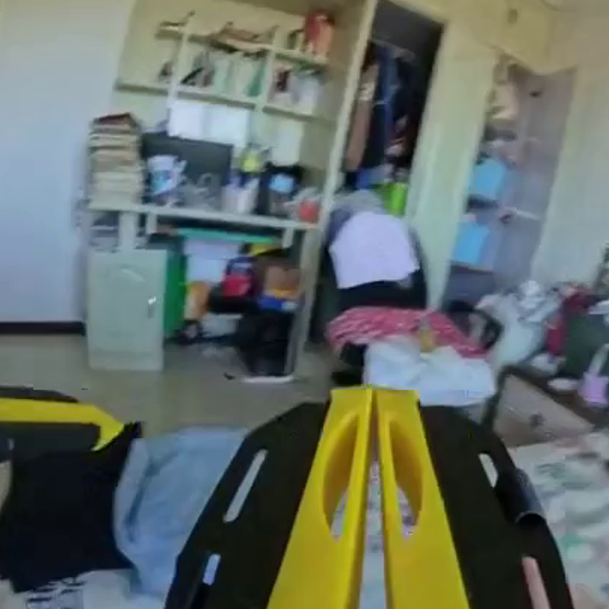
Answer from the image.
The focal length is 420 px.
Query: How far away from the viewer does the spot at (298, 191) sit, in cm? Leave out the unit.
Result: 270.7
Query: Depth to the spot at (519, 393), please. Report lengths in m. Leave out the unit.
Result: 1.879
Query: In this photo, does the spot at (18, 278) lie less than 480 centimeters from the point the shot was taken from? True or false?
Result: True.
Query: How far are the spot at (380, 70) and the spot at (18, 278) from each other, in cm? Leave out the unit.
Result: 263.7
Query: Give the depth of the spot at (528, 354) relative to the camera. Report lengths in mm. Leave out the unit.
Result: 2053
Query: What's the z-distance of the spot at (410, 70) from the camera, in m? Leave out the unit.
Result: 2.604
